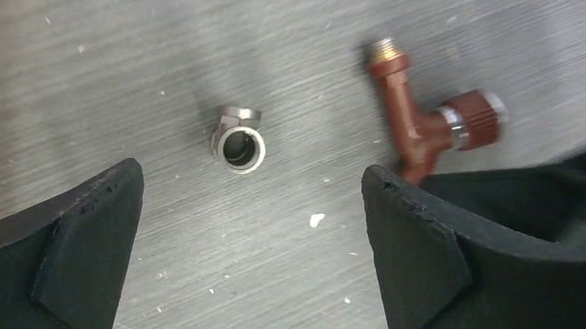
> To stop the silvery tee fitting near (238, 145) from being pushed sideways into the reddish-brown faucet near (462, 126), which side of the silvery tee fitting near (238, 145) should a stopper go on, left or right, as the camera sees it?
right
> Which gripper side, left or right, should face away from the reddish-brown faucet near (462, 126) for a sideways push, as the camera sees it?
left
